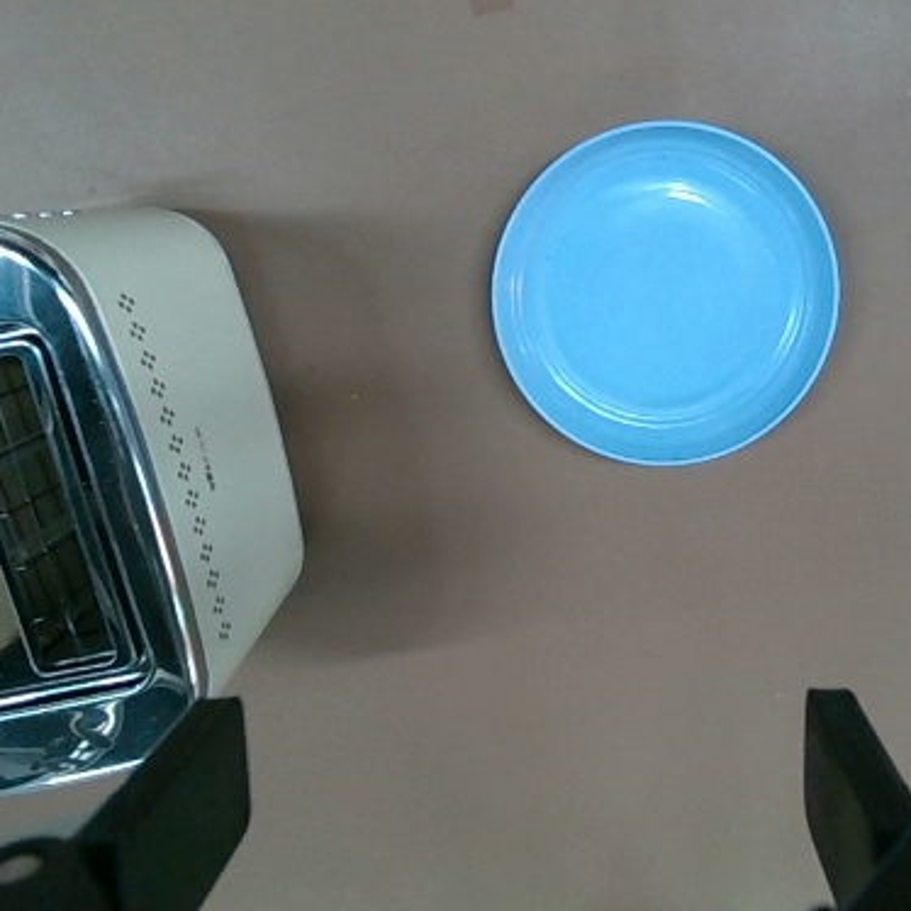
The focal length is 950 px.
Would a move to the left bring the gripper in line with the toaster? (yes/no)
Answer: yes
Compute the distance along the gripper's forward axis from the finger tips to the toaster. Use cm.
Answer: 22.1 cm
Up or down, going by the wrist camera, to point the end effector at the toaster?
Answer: up
